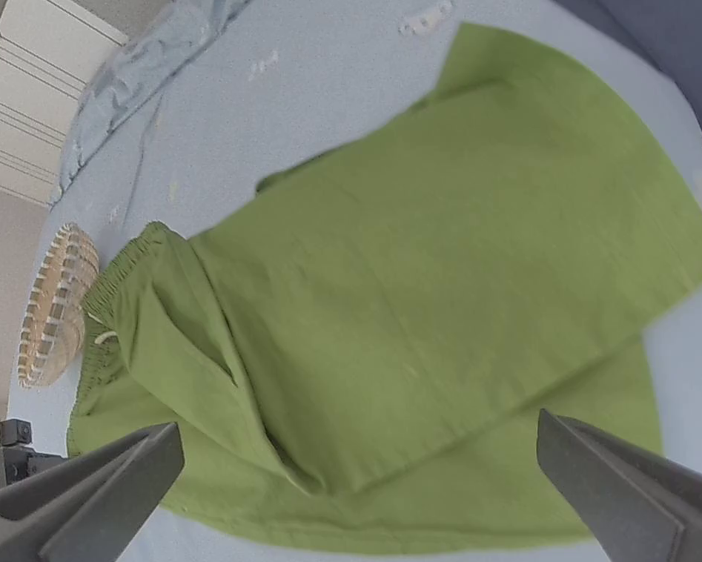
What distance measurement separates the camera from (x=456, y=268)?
195 mm

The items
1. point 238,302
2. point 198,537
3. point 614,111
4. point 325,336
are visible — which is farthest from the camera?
point 198,537

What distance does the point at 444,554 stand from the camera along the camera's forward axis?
176 mm

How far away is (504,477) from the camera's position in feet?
0.537

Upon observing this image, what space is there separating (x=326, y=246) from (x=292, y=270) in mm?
28

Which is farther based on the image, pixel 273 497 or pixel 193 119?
pixel 193 119

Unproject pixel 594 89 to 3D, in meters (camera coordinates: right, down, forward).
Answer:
(0.126, -0.095, 0.162)

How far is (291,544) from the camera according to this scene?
0.720ft

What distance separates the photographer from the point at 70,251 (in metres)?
0.480

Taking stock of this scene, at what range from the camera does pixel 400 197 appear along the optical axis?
22.1cm

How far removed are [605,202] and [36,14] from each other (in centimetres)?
164.6

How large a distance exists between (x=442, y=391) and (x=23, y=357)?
722 millimetres

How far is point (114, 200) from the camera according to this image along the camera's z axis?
0.634 m

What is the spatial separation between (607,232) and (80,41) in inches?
64.18

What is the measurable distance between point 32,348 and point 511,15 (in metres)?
0.843

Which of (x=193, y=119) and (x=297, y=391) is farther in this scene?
(x=193, y=119)

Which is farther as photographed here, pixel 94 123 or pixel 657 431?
pixel 94 123

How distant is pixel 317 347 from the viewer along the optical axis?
0.731ft

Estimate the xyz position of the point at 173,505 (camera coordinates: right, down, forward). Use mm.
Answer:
(-149, 194, 289)

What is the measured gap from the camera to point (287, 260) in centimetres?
24.9

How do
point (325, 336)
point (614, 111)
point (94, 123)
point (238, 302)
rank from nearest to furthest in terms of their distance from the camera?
point (614, 111), point (325, 336), point (238, 302), point (94, 123)

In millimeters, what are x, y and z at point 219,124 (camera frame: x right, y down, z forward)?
(-168, -196, 446)

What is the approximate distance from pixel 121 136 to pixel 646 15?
92.1 centimetres
